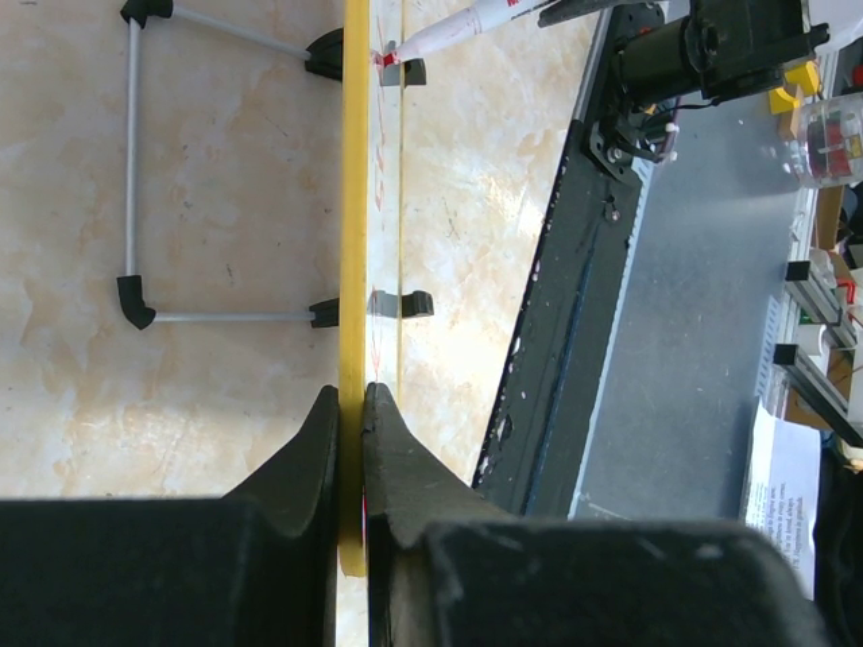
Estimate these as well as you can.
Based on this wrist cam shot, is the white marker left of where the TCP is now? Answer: No
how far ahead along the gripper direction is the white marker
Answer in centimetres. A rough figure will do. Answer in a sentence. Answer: Depth-wise, along the approach, the white marker lies in front of the fingers by 11 centimeters.
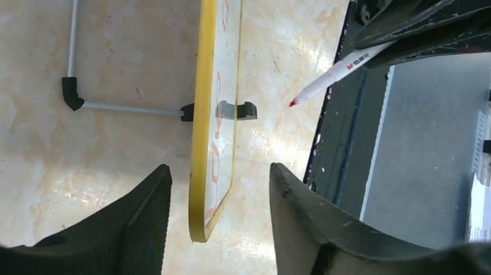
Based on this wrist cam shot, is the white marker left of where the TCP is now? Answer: No
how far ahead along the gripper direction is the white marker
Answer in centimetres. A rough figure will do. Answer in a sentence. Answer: Depth-wise, along the approach, the white marker lies in front of the fingers by 9 centimeters.
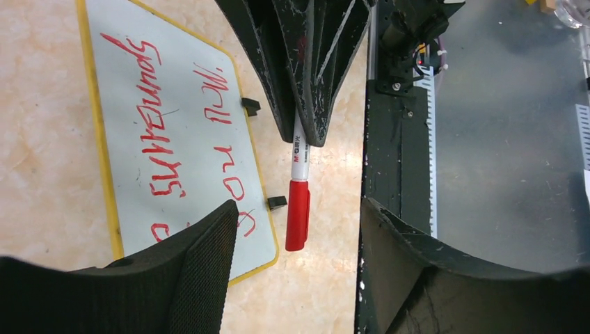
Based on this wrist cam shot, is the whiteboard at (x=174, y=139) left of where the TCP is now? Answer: Yes
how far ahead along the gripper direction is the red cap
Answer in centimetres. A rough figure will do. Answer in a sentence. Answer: Depth-wise, along the approach, the red cap lies in front of the fingers by 1 centimeter.
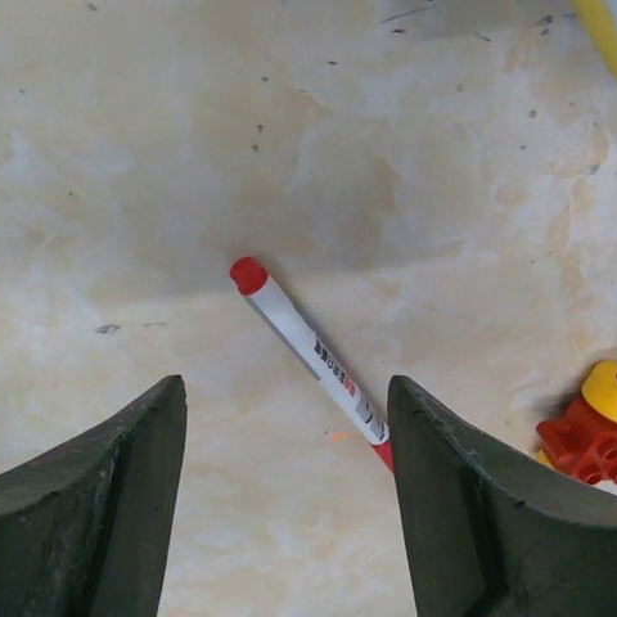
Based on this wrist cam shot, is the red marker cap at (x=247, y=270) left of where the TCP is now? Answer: Yes
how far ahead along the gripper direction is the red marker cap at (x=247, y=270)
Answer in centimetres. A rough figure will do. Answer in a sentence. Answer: Depth-wise, along the approach, the red marker cap at (x=247, y=270) lies in front of the fingers by 4 centimeters.
